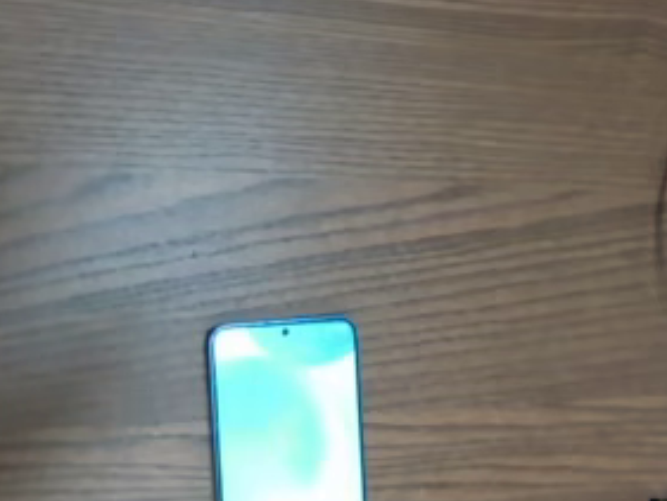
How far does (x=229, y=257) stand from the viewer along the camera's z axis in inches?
14.74

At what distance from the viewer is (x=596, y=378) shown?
17.80 inches

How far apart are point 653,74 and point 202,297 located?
30.3 cm

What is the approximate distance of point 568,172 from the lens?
45.1 centimetres

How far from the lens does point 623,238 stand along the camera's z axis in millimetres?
463

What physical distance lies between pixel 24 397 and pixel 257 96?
0.182 metres

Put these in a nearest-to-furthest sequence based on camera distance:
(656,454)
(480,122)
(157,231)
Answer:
(157,231)
(480,122)
(656,454)

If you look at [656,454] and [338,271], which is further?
[656,454]

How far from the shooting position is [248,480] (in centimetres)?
36.4

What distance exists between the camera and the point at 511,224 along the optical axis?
43.5 centimetres

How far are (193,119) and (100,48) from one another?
5.4 cm

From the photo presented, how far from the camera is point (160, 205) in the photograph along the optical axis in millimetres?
363

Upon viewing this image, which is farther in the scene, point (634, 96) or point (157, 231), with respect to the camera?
point (634, 96)

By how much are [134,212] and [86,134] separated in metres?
0.042

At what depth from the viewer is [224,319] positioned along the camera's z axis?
37.2cm

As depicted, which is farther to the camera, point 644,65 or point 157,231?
point 644,65

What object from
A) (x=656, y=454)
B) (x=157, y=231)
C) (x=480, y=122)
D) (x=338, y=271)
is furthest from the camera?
(x=656, y=454)

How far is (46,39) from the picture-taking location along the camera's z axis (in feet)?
1.142

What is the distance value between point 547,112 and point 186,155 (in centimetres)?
20.8

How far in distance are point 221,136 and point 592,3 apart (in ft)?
0.780

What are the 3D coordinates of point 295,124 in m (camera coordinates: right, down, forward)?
(-0.020, -0.063, 0.391)

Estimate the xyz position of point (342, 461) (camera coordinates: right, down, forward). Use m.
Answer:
(0.004, 0.105, 0.381)

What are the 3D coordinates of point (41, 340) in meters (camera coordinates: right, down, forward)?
(-0.133, 0.041, 0.340)
